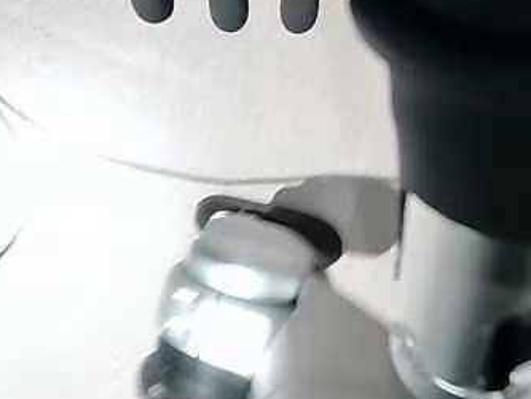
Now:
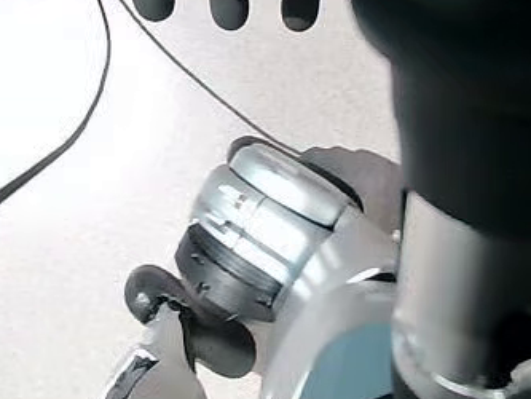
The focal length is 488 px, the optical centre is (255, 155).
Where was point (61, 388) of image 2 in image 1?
out of view
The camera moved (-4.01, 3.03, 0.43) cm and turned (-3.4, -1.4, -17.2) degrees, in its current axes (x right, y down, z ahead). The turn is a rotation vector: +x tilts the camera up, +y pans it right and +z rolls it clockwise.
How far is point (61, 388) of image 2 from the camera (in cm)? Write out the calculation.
In image 1: out of view, so can't triangulate
Depth ≈ 65.6 cm
